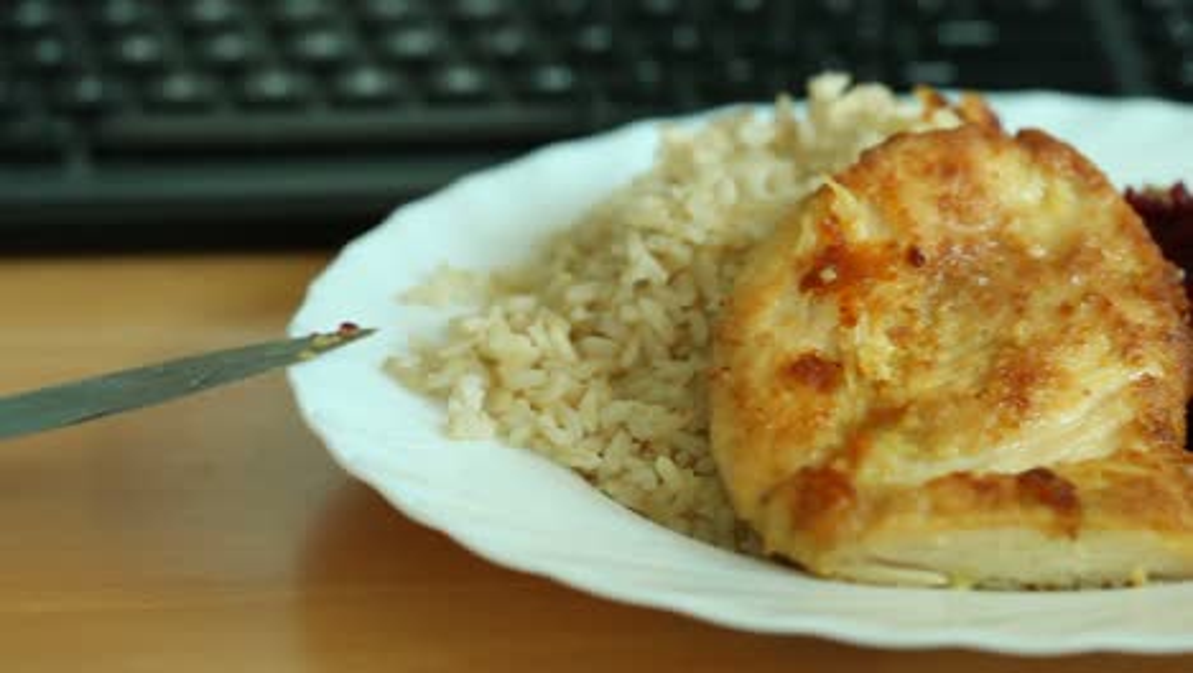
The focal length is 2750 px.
Give the depth of the keyboard key located at x=182, y=90 relative to the camera. Answer in a sentence.

It's roughly 0.720 m from the lens.

Give me the direct distance from the keyboard key located at x=182, y=90 to the surface at x=646, y=419. Tell me briefly.

About 0.213 m apart.

How far would I have to move to get from the surface at x=549, y=342 to the surface at x=829, y=452 in a straight line? Tell me briefly.

Around 0.087 m.

Is the surface at x=549, y=342 more distant from the camera than 1 m?

No.

